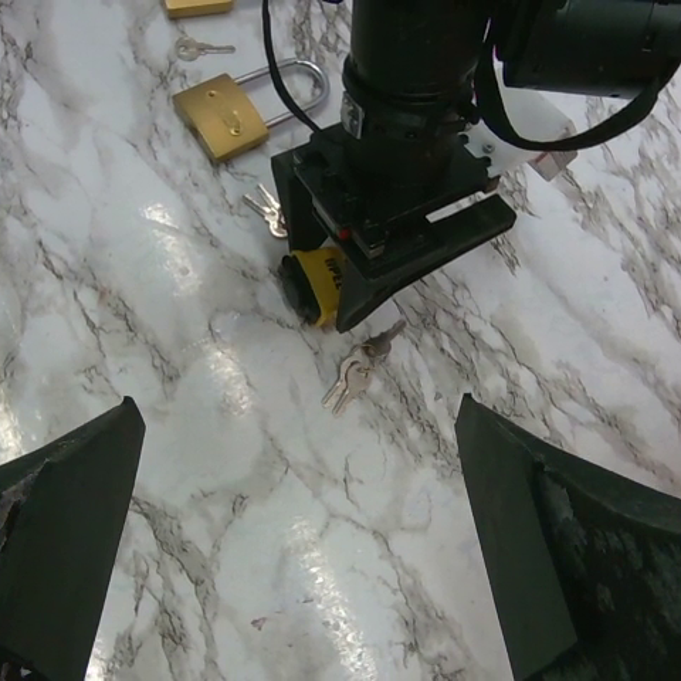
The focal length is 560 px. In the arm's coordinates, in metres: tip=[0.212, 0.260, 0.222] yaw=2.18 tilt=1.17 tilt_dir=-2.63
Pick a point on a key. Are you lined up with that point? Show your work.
Key: pixel (189, 48)
Going straight down, the gripper lands at: (237, 471)
Gap right in the image: about -0.045 m
Gap up in the image: about 0.306 m
Image right, in the arm's axes = (cos(yaw), sin(yaw)) = (cos(2.18), sin(2.18)) = (-0.572, 0.820)
Image up, in the arm's axes = (-sin(yaw), cos(yaw)) = (-0.820, -0.572)
Move = gap right * image right + gap up * image up = -0.045 * (-0.572, 0.820) + 0.306 * (-0.820, -0.572) = (-0.225, -0.212) m
Target = tip + move = (0.212, 0.260) + (-0.225, -0.212) = (-0.013, 0.048) m
Length of the move = sqrt((-0.225)^2 + (-0.212)^2) = 0.309 m
Lined up (within 0.02 m)? 0.309 >= 0.02, so no
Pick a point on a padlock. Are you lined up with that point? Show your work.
Padlock: pixel (217, 107)
Going straight down, the gripper lands at: (237, 471)
Gap right in the image: about -0.022 m
Gap up in the image: about 0.246 m
Image right, in the arm's axes = (cos(yaw), sin(yaw)) = (cos(2.18), sin(2.18)) = (-0.572, 0.820)
Image up, in the arm's axes = (-sin(yaw), cos(yaw)) = (-0.820, -0.572)
Move = gap right * image right + gap up * image up = -0.022 * (-0.572, 0.820) + 0.246 * (-0.820, -0.572) = (-0.189, -0.159) m
Target = tip + move = (0.212, 0.260) + (-0.189, -0.159) = (0.023, 0.101) m
Length of the move = sqrt((-0.189)^2 + (-0.159)^2) = 0.247 m
Lined up (within 0.02 m)? 0.247 >= 0.02, so no
